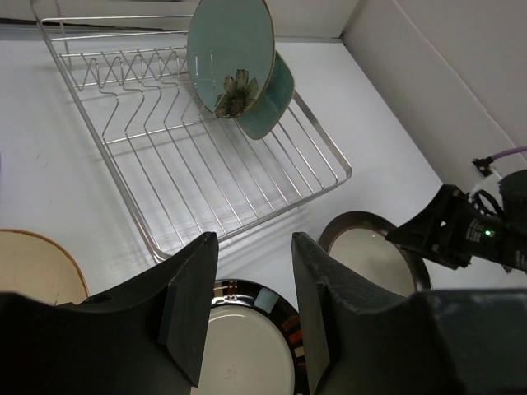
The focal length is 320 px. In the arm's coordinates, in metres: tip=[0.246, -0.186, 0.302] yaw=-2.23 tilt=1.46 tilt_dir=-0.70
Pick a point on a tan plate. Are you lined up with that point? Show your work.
Tan plate: at (39, 271)
Where the gripper would land if it went straight down: (170, 339)
Offset right in the picture ≈ -0.154 m
Offset up in the picture ≈ 0.058 m
Picture right, in the arm's axes = (cos(yaw), sin(yaw)) = (cos(-2.23), sin(-2.23)) = (-0.612, -0.790)
Picture up, in the arm's axes = (-sin(yaw), cos(yaw)) = (0.790, -0.612)
Move = offset right * picture right + offset up * picture up = -0.154 * (-0.612, -0.790) + 0.058 * (0.790, -0.612) = (0.140, 0.086) m
New position = tip + move = (0.246, -0.186) + (0.140, 0.086) = (0.386, -0.100) m
Distance to move = sqrt(0.140^2 + 0.086^2) = 0.164 m
Lined up (within 0.02 m)? 0.164 >= 0.02, so no
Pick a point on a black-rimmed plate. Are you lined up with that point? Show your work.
Black-rimmed plate: at (253, 355)
Where the gripper would land if it went straight down: (170, 339)
Offset right in the picture ≈ 0.101 m
Offset up in the picture ≈ -0.014 m
Picture right, in the arm's axes = (cos(yaw), sin(yaw)) = (cos(-2.23), sin(-2.23)) = (-0.612, -0.790)
Picture up, in the arm's axes = (-sin(yaw), cos(yaw)) = (0.790, -0.612)
Move = offset right * picture right + offset up * picture up = 0.101 * (-0.612, -0.790) + (-0.014) * (0.790, -0.612) = (-0.073, -0.071) m
New position = tip + move = (0.246, -0.186) + (-0.073, -0.071) = (0.173, -0.257) m
Distance to move = sqrt((-0.073)^2 + (-0.071)^2) = 0.102 m
Lined up (within 0.02 m)? 0.102 >= 0.02, so no
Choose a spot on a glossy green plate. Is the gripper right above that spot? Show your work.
Glossy green plate: at (231, 34)
Where the gripper would land if it went straight down: (170, 339)
Offset right in the picture ≈ 0.008 m
Offset up in the picture ≈ 0.400 m
Picture right, in the arm's axes = (cos(yaw), sin(yaw)) = (cos(-2.23), sin(-2.23)) = (-0.612, -0.790)
Picture up, in the arm's axes = (-sin(yaw), cos(yaw)) = (0.790, -0.612)
Move = offset right * picture right + offset up * picture up = 0.008 * (-0.612, -0.790) + 0.400 * (0.790, -0.612) = (0.311, -0.251) m
New position = tip + move = (0.246, -0.186) + (0.311, -0.251) = (0.557, -0.437) m
Distance to move = sqrt(0.311^2 + (-0.251)^2) = 0.400 m
Lined up (within 0.02 m)? 0.400 >= 0.02, so no
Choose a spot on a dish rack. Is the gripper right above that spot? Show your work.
Dish rack: at (189, 173)
Where the gripper would land if it went straight down: (170, 339)
Offset right in the picture ≈ -0.008 m (as if seen from straight overhead; perspective puts the point's pixel right of the landing spot)
Offset up in the picture ≈ 0.237 m
Picture right, in the arm's axes = (cos(yaw), sin(yaw)) = (cos(-2.23), sin(-2.23)) = (-0.612, -0.790)
Picture up, in the arm's axes = (-sin(yaw), cos(yaw)) = (0.790, -0.612)
Move = offset right * picture right + offset up * picture up = -0.008 * (-0.612, -0.790) + 0.237 * (0.790, -0.612) = (0.192, -0.139) m
New position = tip + move = (0.246, -0.186) + (0.192, -0.139) = (0.438, -0.325) m
Distance to move = sqrt(0.192^2 + (-0.139)^2) = 0.237 m
Lined up (within 0.02 m)? 0.237 >= 0.02, so no
